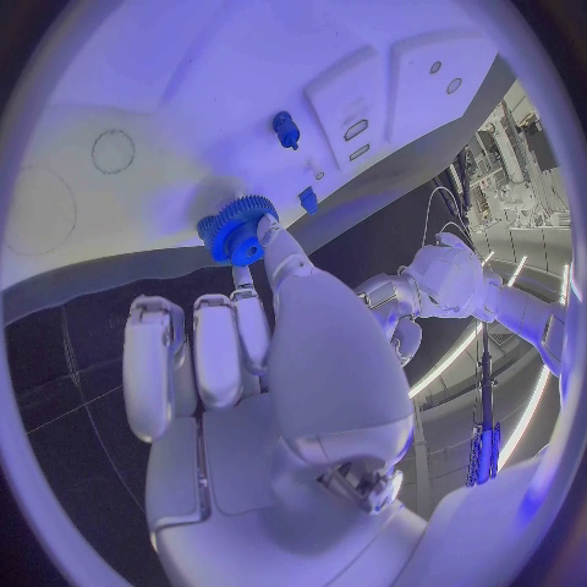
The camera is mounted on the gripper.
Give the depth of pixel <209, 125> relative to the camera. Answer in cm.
~6.8 centimetres.
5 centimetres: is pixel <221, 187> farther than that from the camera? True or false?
True.
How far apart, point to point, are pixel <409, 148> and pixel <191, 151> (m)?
~0.289 metres.
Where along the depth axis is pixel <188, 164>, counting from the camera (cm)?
~8.2 centimetres.
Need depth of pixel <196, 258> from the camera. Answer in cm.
~20.7 centimetres.
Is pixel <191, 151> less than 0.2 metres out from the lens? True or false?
True.
